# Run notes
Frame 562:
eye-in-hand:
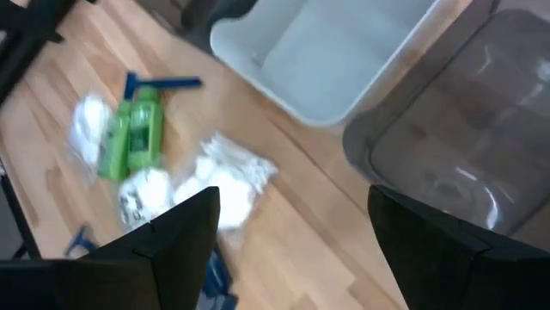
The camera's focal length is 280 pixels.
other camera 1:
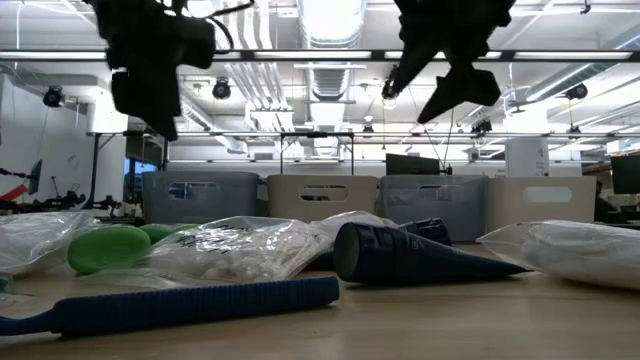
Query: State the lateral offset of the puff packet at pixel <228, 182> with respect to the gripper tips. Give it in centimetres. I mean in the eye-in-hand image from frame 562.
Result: 5.5 to the left
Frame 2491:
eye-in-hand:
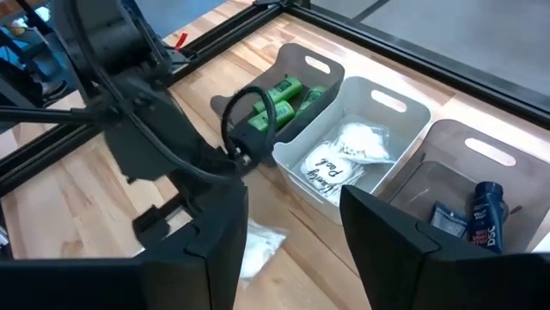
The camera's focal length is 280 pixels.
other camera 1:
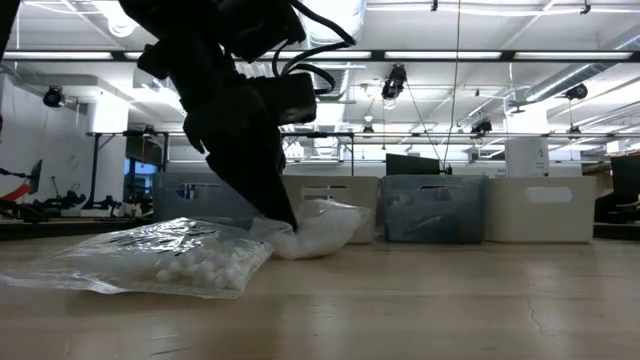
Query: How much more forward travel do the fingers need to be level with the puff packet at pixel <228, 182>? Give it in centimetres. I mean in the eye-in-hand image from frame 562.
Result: 14.7
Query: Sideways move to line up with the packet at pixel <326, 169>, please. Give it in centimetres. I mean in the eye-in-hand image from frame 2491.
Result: 6.3 to the right
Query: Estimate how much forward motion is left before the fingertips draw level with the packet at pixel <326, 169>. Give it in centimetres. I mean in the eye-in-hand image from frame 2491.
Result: 27.6
